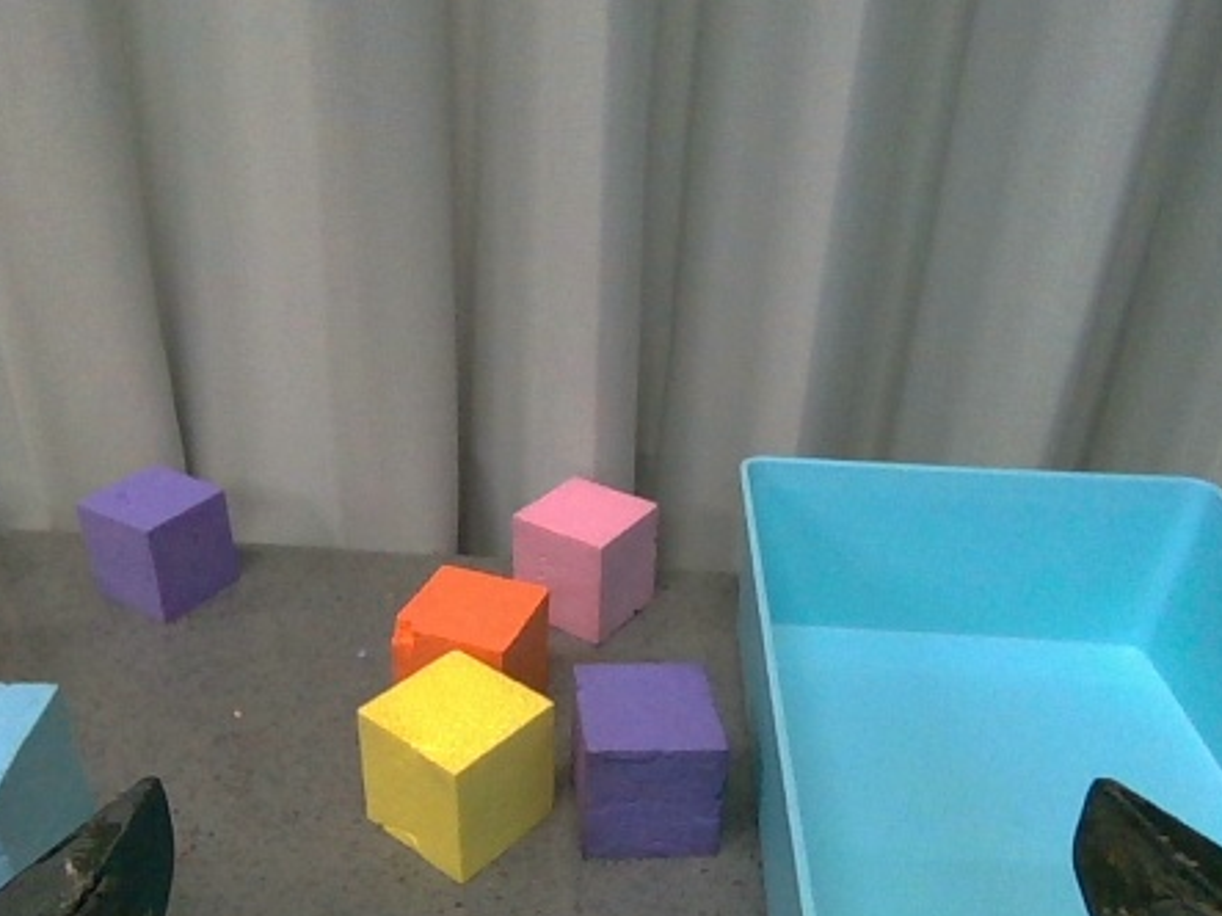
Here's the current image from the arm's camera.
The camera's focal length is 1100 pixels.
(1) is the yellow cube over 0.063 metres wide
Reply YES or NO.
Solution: YES
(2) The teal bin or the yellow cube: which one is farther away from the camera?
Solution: The teal bin
